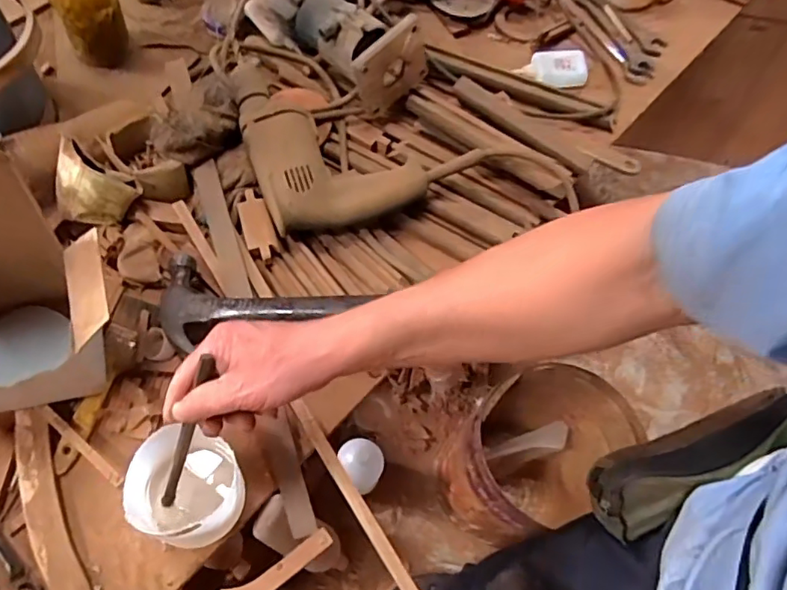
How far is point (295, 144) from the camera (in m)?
0.624
